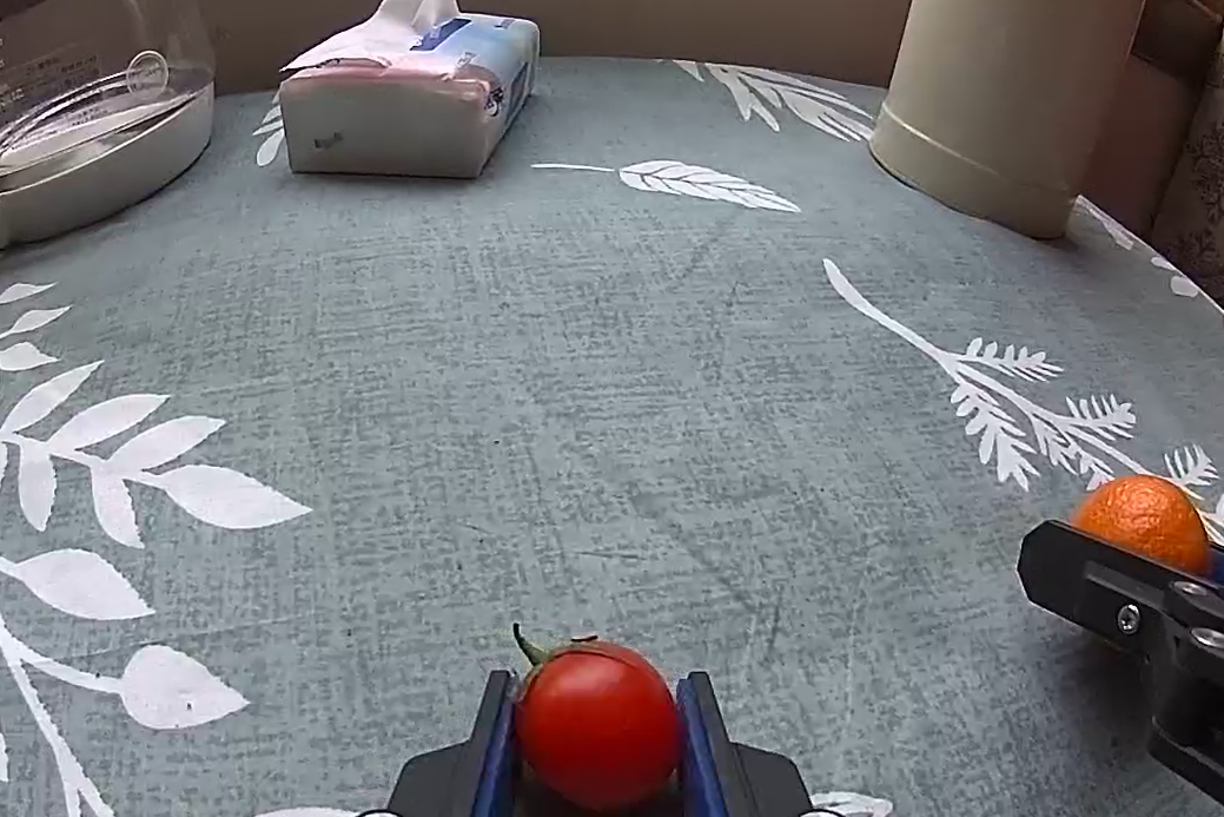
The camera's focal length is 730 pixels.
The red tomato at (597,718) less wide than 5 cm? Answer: yes
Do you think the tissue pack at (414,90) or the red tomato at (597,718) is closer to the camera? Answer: red tomato
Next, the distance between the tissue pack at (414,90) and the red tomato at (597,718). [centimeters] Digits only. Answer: 25.9
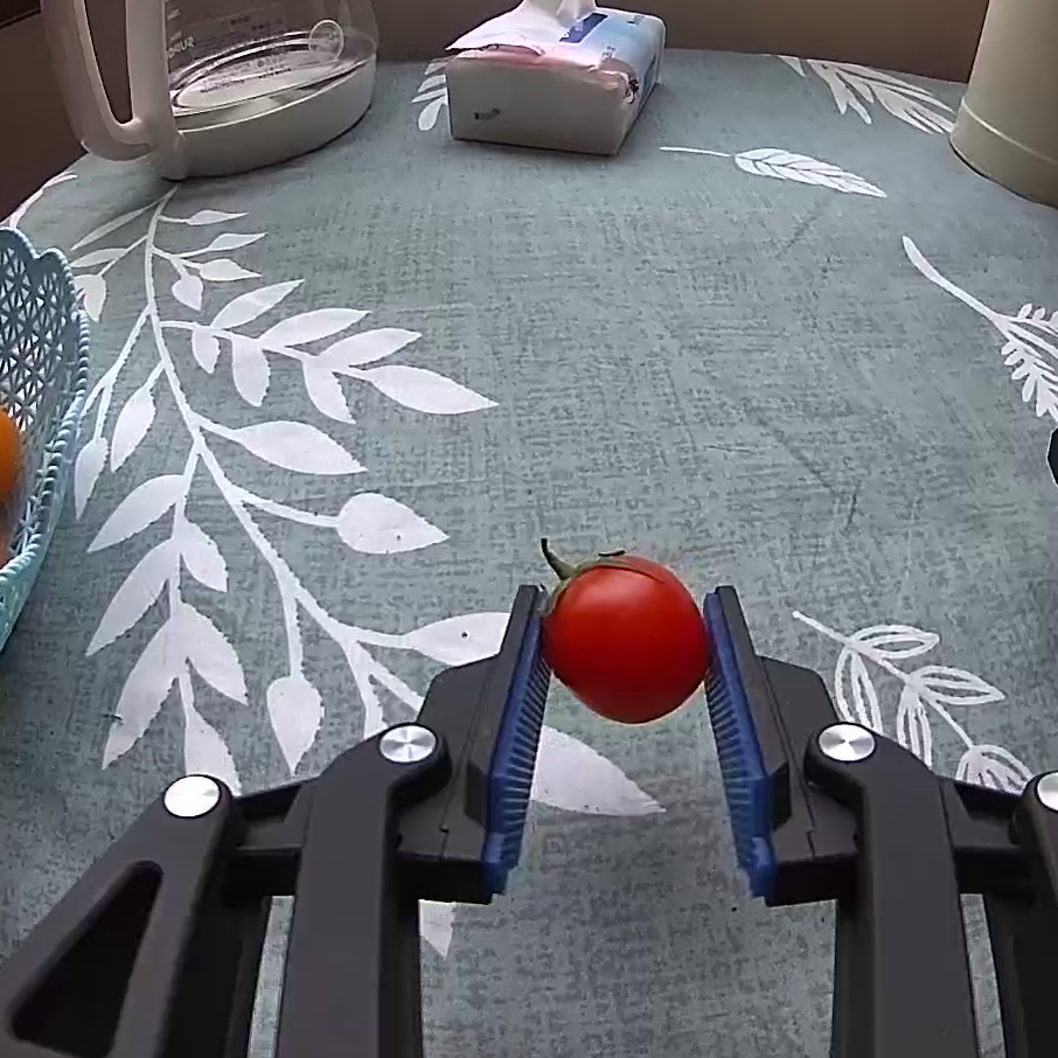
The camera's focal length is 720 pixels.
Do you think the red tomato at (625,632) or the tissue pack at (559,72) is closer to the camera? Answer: red tomato
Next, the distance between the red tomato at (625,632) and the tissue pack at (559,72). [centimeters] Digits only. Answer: 29.5
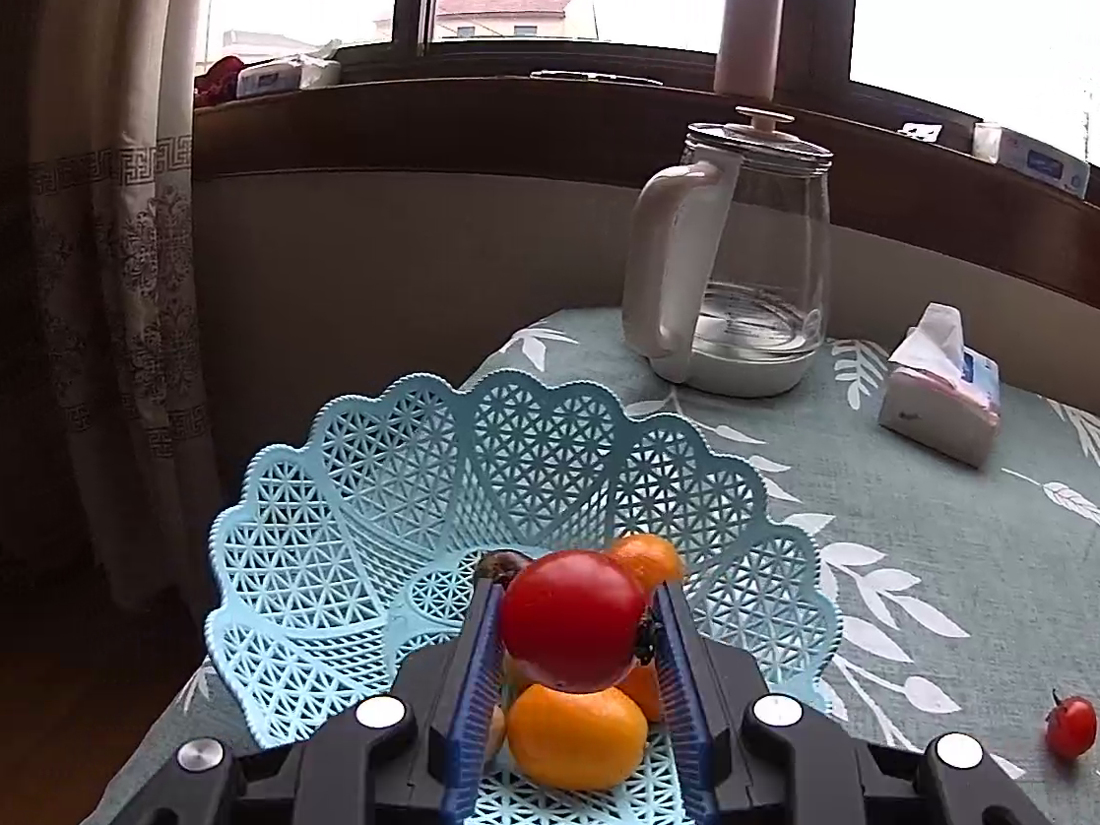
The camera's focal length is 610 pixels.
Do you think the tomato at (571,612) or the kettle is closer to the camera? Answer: tomato
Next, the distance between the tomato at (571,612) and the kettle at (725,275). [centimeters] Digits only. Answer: 36.3
